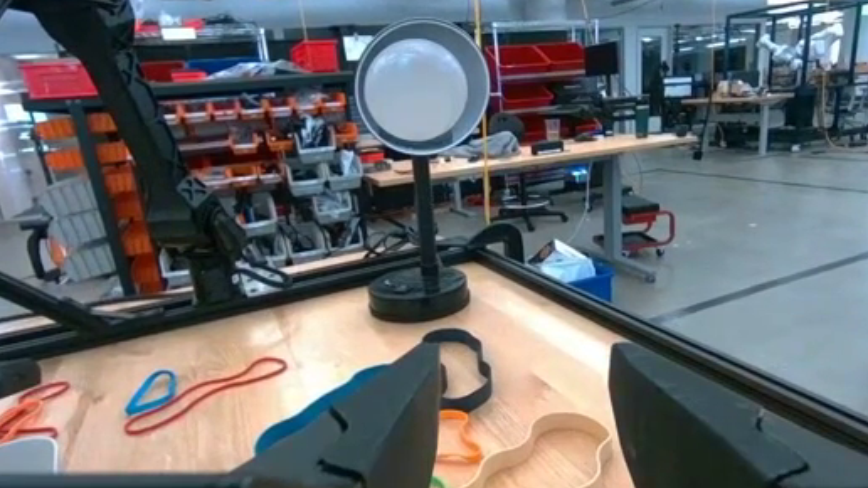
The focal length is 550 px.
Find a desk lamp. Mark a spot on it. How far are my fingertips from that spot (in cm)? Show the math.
Where the fingertips would meet: at (523, 363), depth ≈ 10.9 cm
Desk lamp: at (421, 73), depth ≈ 49.1 cm
Forward = object depth - fingertip depth = 49.1 - 10.9 = 38.2 cm
Right of the fingertips ≈ -5.4 cm
Down from the fingertips ≈ -19.5 cm
Total distance = sqrt(forward^2 + right^2 + down^2) = sqrt(38.2^2 + (-5.4)^2 + (-19.5)^2) = 43.2 cm
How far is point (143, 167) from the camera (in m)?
0.61
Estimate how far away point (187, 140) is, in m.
2.10
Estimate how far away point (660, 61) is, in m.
5.22
